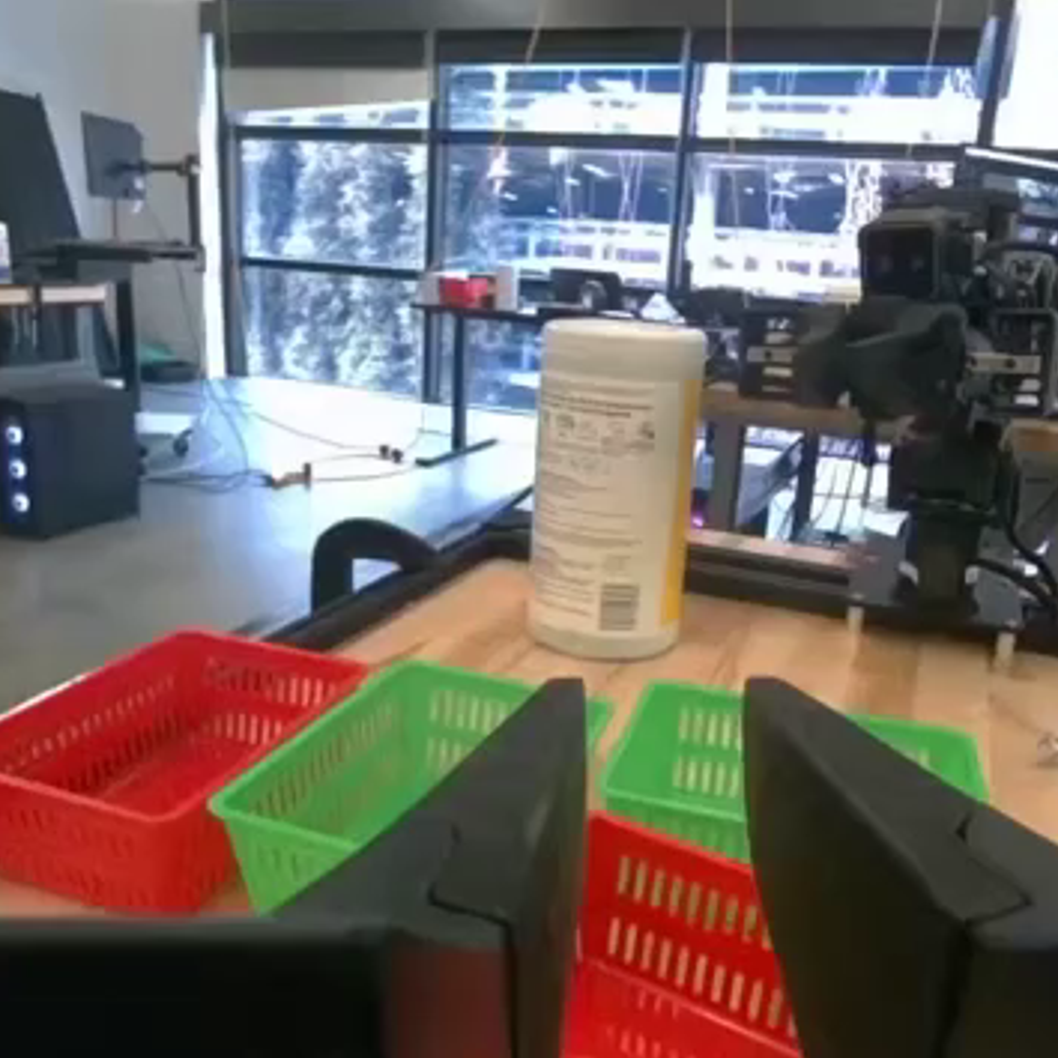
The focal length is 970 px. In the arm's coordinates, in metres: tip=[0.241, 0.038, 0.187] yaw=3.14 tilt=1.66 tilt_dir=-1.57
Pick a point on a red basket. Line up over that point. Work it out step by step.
Red basket: pixel (135, 829)
Where the gripper would land: below the picture
Gap right in the picture: about -0.163 m
Gap up in the picture: about 0.207 m
Picture right, in the arm's axes = (cos(yaw), sin(yaw)) = (cos(3.14), sin(3.14)) = (-1.000, 0.002)
Picture up, in the arm's axes = (-sin(yaw), cos(yaw)) = (-0.002, -1.000)
Move = gap right * picture right + gap up * picture up = -0.163 * (-1.000, 0.002) + 0.207 * (-0.002, -1.000) = (0.163, -0.207) m
New position = tip + move = (0.241, 0.038) + (0.163, -0.207) = (0.404, -0.169) m
Length of the move = sqrt(0.163^2 + (-0.207)^2) = 0.263 m
Lined up to begin with (within 0.02 m)? 0.263 >= 0.02, so no
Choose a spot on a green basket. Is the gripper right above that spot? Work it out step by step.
Green basket: pixel (321, 799)
Where the gripper would land: below the picture
Gap right in the picture: about -0.113 m
Gap up in the picture: about 0.272 m
Picture right, in the arm's axes = (cos(yaw), sin(yaw)) = (cos(3.14), sin(3.14)) = (-1.000, 0.002)
Picture up, in the arm's axes = (-sin(yaw), cos(yaw)) = (-0.002, -1.000)
Move = gap right * picture right + gap up * picture up = -0.113 * (-1.000, 0.002) + 0.272 * (-0.002, -1.000) = (0.112, -0.272) m
New position = tip + move = (0.241, 0.038) + (0.112, -0.272) = (0.353, -0.234) m
Length of the move = sqrt(0.112^2 + (-0.272)^2) = 0.294 m
Lined up (within 0.02 m)? 0.294 >= 0.02, so no
